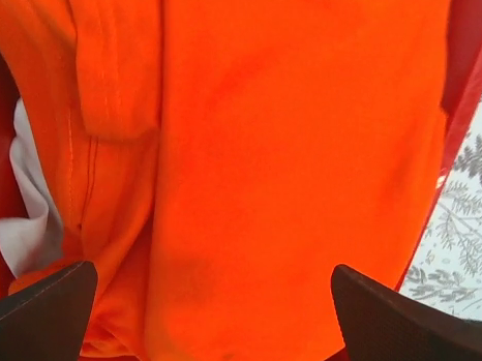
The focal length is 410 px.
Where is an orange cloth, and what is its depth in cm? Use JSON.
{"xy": [237, 124], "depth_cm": 19.9}
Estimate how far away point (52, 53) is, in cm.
17.8
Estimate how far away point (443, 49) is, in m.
0.215
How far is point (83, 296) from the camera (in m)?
0.137
